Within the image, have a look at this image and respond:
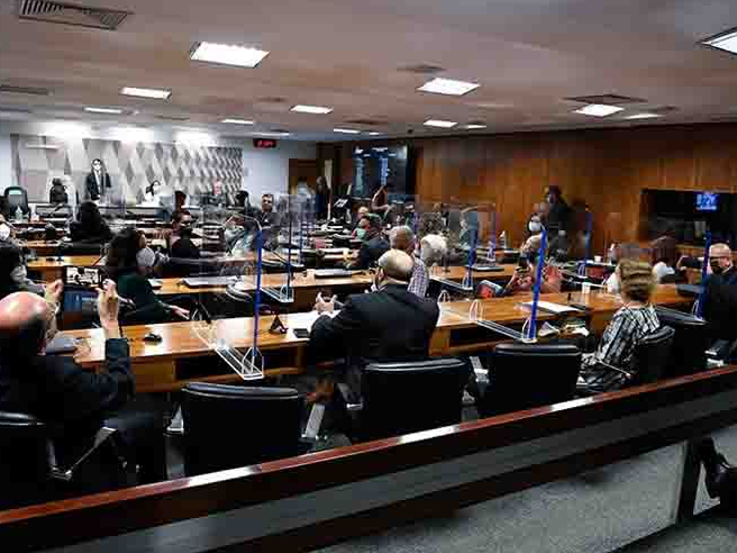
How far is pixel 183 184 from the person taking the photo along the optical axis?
15.7 m

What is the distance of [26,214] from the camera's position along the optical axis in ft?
36.6

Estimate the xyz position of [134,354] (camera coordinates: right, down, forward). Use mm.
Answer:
(-1169, 390, 3008)

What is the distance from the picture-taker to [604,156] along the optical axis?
376 inches

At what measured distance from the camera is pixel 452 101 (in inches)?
276

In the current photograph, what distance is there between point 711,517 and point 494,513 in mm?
874

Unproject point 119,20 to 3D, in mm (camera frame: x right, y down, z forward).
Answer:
(-1507, -1547, 3654)

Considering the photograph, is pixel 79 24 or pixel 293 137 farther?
pixel 293 137

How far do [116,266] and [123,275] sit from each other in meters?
0.07

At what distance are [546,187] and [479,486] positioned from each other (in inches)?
375

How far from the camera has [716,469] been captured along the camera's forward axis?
8.19 ft

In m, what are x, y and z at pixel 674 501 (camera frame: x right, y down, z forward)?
(1.23, 0.90, 2.39)

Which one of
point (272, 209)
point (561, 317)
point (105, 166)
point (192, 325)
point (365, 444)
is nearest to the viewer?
point (365, 444)

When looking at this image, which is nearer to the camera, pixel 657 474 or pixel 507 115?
pixel 657 474

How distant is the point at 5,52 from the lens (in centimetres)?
484

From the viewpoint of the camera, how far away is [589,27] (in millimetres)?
3290

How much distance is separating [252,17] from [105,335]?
76.8 inches

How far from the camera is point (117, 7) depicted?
3.34 meters

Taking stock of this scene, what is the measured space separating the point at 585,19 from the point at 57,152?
13997 millimetres

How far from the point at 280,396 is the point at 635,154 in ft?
28.2

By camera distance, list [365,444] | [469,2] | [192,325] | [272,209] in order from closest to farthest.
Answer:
[365,444] < [469,2] < [192,325] < [272,209]

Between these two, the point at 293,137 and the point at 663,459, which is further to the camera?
the point at 293,137

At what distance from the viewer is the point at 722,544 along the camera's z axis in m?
2.26
